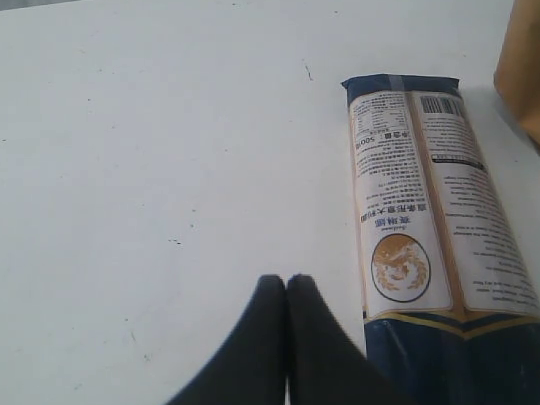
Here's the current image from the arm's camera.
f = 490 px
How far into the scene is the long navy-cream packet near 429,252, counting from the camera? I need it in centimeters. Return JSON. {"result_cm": 26.9}
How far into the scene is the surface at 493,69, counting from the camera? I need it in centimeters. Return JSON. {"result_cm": 44.1}
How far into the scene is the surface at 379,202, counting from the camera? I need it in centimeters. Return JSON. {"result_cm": 30.3}
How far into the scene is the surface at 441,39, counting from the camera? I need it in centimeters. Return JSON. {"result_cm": 48.8}
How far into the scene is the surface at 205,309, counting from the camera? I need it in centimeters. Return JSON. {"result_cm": 28.7}
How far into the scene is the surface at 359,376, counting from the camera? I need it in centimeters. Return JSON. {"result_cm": 7.5}
